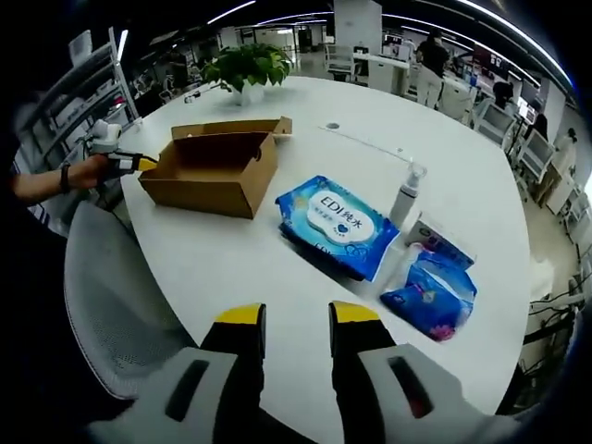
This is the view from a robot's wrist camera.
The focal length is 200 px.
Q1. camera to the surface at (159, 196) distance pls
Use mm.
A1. Roughly 367 mm from the viewpoint.

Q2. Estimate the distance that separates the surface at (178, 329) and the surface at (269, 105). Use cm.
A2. Around 79.6 cm, point to point.

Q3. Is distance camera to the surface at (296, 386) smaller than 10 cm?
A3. no

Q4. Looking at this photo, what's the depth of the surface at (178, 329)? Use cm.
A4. It's roughly 23.1 cm from the lens.

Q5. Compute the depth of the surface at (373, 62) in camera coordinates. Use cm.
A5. The depth is 204.2 cm.

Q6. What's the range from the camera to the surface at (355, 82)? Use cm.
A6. I'd say 270.5 cm.

